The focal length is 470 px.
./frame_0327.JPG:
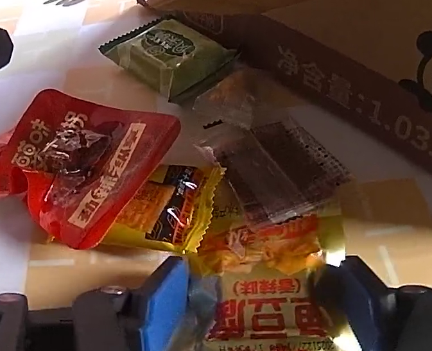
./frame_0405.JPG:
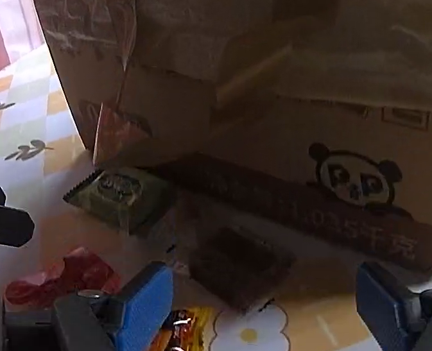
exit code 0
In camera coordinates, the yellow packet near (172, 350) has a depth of 7.9 inches.
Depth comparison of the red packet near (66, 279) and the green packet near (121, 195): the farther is the green packet.
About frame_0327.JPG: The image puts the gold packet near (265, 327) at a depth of 4.8 inches.
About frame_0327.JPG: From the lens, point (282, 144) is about 8.3 inches away.
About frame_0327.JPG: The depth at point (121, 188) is 7.1 inches.
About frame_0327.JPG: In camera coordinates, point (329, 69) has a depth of 8.3 inches.
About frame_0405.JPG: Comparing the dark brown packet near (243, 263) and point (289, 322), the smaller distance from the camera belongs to point (289, 322).
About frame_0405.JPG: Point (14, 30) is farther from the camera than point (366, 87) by 18.9 inches.
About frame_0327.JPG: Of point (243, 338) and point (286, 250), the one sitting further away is point (286, 250).
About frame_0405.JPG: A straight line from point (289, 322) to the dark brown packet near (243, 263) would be 1.8 inches long.
